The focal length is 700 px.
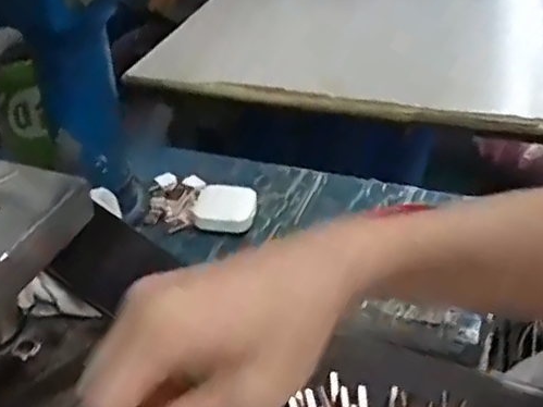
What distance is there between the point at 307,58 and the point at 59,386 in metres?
1.11

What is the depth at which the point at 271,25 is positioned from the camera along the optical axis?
4.590 feet

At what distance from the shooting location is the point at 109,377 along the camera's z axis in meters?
0.29

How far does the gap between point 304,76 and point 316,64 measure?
2.53 inches

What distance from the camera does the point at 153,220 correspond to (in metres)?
0.59

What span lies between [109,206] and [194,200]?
87 mm

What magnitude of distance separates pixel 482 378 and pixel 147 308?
0.858ft

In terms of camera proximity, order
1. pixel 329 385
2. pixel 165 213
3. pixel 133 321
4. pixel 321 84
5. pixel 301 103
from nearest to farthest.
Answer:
1. pixel 133 321
2. pixel 329 385
3. pixel 165 213
4. pixel 301 103
5. pixel 321 84

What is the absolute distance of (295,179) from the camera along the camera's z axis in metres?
0.64

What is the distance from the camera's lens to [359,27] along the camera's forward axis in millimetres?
1311

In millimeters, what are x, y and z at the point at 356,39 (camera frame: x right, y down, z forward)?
(160, -313, 1343)

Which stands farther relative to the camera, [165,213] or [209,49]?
[209,49]

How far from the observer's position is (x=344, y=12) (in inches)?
51.11

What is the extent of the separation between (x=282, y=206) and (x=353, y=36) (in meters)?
0.81

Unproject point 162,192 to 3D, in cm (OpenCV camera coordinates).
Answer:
(-9.7, -1.0, 61.7)

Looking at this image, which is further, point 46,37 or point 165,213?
point 165,213

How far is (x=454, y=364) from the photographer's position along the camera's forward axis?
0.47 meters

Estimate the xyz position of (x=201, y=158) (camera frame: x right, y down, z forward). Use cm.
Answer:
(-6.8, -4.4, 67.6)

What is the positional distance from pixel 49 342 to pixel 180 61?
49.28 inches

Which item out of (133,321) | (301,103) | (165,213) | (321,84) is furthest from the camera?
(321,84)

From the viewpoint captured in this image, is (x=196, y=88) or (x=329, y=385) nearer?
(x=329, y=385)

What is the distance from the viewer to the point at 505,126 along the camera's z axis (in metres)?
0.81

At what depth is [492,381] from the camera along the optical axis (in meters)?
0.47
